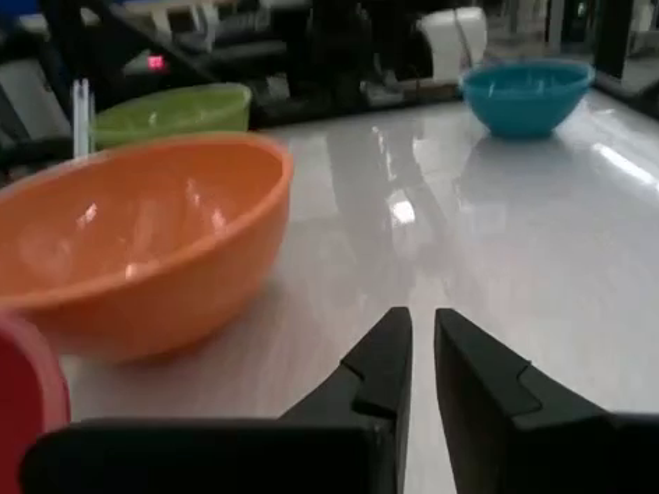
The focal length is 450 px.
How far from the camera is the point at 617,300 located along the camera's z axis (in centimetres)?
29.1

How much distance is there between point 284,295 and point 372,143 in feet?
1.08

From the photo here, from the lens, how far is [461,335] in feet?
0.28

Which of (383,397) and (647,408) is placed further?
(647,408)

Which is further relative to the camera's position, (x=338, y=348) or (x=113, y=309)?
(x=338, y=348)

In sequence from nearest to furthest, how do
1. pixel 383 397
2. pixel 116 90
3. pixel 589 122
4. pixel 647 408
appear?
pixel 383 397
pixel 647 408
pixel 589 122
pixel 116 90

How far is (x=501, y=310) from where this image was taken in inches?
11.82

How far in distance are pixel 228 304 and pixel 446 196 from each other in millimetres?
261

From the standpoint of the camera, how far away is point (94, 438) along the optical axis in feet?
0.12

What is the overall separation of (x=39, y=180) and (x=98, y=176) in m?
0.04

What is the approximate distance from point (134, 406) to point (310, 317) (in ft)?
0.40

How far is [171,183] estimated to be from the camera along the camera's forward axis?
15.89 inches

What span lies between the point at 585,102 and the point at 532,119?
20.6 centimetres

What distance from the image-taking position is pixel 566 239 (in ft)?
1.18

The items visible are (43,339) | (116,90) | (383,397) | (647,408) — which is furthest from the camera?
(116,90)

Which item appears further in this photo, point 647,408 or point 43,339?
point 647,408

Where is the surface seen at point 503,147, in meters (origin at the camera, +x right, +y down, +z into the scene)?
(0.217, -0.125, 0.546)

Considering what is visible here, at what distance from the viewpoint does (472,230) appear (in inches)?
15.44

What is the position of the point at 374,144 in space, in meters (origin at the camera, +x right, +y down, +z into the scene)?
(0.062, -0.138, 0.605)

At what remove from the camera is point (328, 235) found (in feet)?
1.37

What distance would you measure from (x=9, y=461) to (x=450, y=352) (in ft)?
0.66

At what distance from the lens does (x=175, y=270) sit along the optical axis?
0.24 m

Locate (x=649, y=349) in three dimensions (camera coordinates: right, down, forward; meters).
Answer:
(0.193, 0.062, 0.252)
